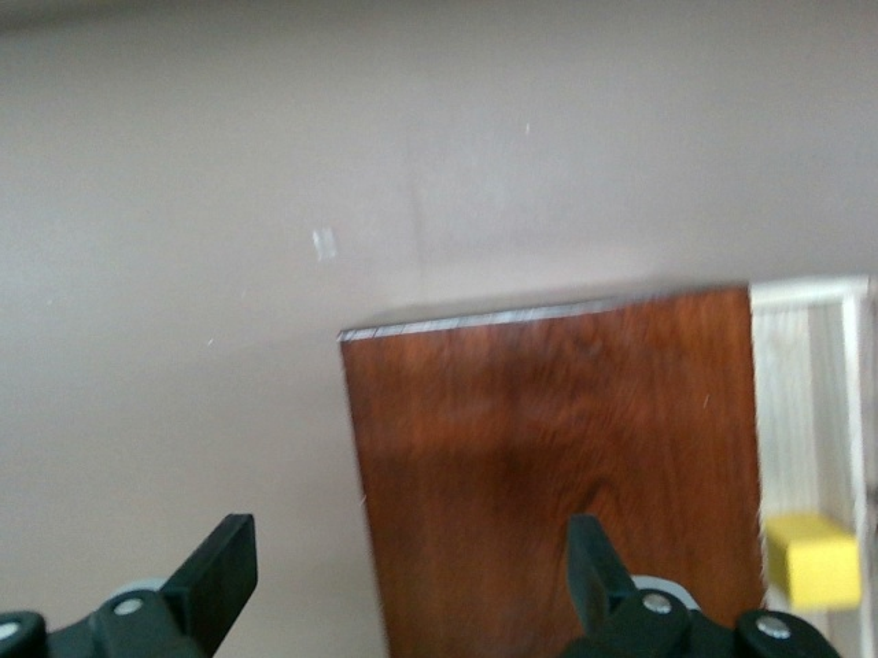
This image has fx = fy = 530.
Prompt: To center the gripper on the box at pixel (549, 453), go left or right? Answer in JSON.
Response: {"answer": "right"}

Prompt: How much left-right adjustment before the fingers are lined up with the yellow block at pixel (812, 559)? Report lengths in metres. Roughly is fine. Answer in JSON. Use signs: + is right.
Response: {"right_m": 0.28}

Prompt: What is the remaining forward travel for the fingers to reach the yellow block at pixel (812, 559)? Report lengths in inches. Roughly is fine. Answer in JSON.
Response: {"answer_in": 8}

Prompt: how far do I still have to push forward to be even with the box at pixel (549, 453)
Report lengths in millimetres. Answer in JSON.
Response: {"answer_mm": 173}

